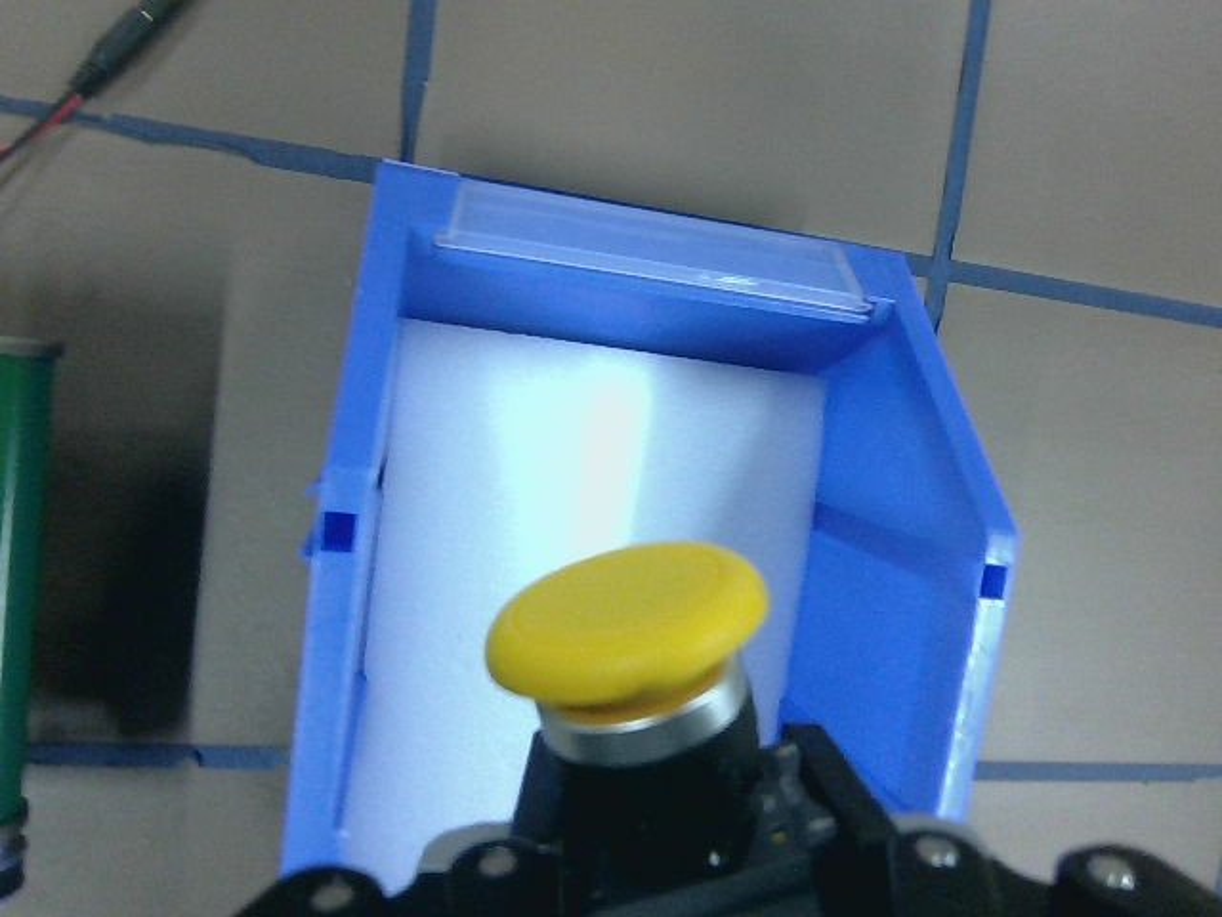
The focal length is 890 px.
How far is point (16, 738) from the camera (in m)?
0.281
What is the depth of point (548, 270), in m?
0.297
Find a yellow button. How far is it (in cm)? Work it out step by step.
Location: (634, 625)
Opposite edges: (493, 627), (757, 627)
Span in pixels = 757 - 493 = 264 px
Actual span ≈ 4.2 cm
Distance from the camera = focal length * actual span / span in pixels = 890 * 4.2 / 264 = 14.2 cm
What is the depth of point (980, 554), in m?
0.268
